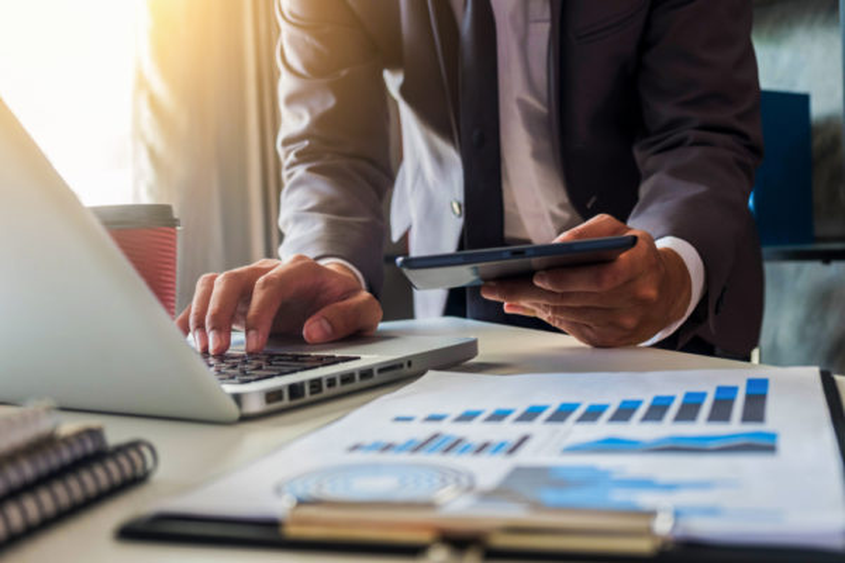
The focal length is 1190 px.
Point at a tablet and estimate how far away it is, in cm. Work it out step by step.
Position in the image: (506, 261)
Opposite edges: (404, 272), (635, 241)
Apparent size = √((635 − 404)² + (272 − 241)²) = 233 px
Physical size ≈ 17.1 cm
Depth = focal length × physical size ÷ apparent size = 1190 × 17.1 ÷ 233 = 87.3 cm
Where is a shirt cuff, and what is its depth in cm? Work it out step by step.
Position in the image: (695, 280)
Opposite edges: (673, 332), (689, 244)
Apparent size = √((689 − 673)² + (332 − 244)²) = 89 px
Physical size ≈ 8.8 cm
Depth = focal length × physical size ÷ apparent size = 1190 × 8.8 ÷ 89 = 117.7 cm
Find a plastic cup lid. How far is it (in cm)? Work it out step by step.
Position in the image: (135, 216)
Opposite edges: (89, 209), (178, 220)
Apparent size = √((178 − 89)² + (220 − 209)²) = 90 px
Physical size ≈ 7.5 cm
Depth = focal length × physical size ÷ apparent size = 1190 × 7.5 ÷ 90 = 99.2 cm
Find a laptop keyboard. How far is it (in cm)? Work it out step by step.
Position in the image: (266, 365)
Opposite edges: (210, 368), (359, 358)
Apparent size = √((359 − 210)² + (368 − 358)²) = 149 px
Physical size ≈ 11.2 cm
Depth = focal length × physical size ÷ apparent size = 1190 × 11.2 ÷ 149 = 89.4 cm
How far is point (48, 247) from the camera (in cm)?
71.9
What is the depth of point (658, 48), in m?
1.39
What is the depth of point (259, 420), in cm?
80.3
